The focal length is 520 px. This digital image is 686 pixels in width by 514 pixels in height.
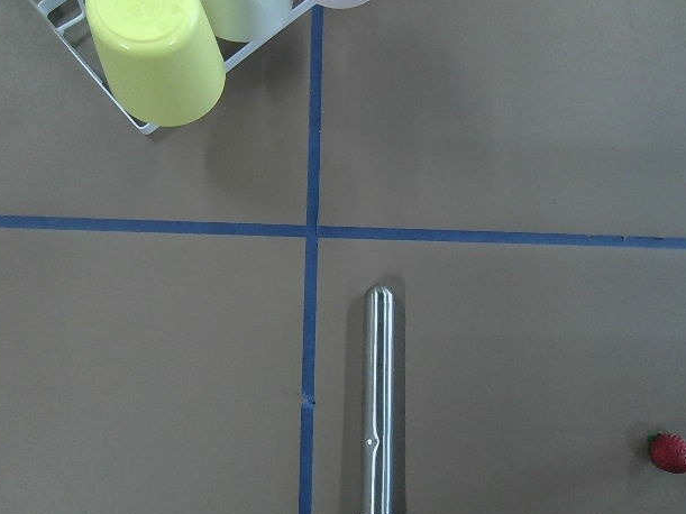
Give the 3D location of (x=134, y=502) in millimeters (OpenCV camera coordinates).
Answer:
(-158, 186, 392)

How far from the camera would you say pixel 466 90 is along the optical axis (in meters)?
0.45

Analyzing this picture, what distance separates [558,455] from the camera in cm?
42.2

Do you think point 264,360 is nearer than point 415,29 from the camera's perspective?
Yes

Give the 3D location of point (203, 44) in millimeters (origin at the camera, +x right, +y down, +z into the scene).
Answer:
(-78, -119, 294)

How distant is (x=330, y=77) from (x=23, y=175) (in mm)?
257

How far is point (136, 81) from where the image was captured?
0.975 feet

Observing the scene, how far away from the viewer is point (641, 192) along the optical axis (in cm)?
45.0

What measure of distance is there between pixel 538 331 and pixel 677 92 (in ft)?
0.82

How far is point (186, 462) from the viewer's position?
39.8 cm

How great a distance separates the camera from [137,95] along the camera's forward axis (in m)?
0.31

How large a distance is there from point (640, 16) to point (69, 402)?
579 millimetres

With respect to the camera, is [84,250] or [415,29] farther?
[415,29]

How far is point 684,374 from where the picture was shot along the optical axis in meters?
0.44

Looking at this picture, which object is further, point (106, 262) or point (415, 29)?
point (415, 29)

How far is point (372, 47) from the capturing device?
0.44 m

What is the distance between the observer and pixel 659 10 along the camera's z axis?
468 mm

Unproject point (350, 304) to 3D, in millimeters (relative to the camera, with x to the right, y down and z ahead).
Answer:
(6, 39, 420)

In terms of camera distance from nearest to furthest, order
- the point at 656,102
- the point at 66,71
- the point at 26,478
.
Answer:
the point at 26,478
the point at 66,71
the point at 656,102

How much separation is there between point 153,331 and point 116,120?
0.17 metres

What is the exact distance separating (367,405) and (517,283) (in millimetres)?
159

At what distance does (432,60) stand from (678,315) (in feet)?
0.99

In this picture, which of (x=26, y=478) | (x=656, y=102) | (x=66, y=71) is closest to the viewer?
(x=26, y=478)
